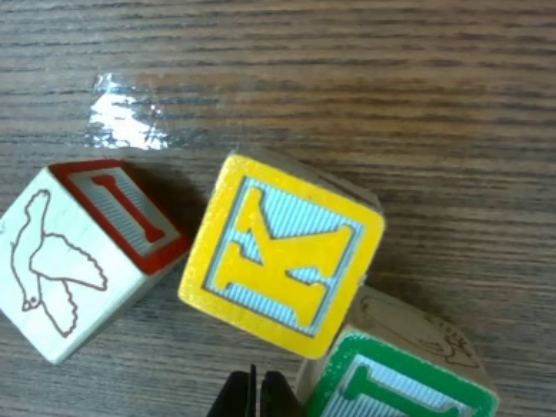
Operator: Taking the yellow cube at (288, 237) as the starting point, is the green-faced cube at (396, 393) up or down in the frame?
Robot: down
Operator: Which way must the yellow cube at (288, 237) move to reach the pale wooden cube at (82, 246), left or right?
Robot: left
Operator: Estimate the width of the pale wooden cube at (82, 246): is it below 90 millimetres? Reply YES or NO.
Robot: YES
Operator: If you use the pale wooden cube at (82, 246) as a reference, is the green-faced cube at (396, 393) on the left or the right in the photo?
Robot: right
Operator: Measured from the green-faced cube at (396, 393), is the pale wooden cube at (82, 246) up or down in the camera frame?
Robot: up
